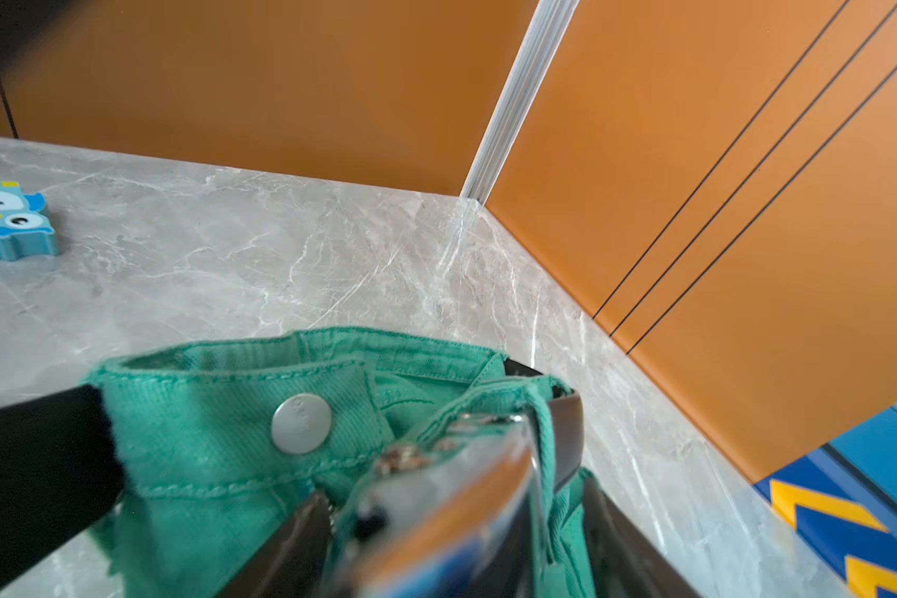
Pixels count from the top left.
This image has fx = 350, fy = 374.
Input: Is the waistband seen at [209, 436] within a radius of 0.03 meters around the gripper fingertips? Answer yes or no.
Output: no
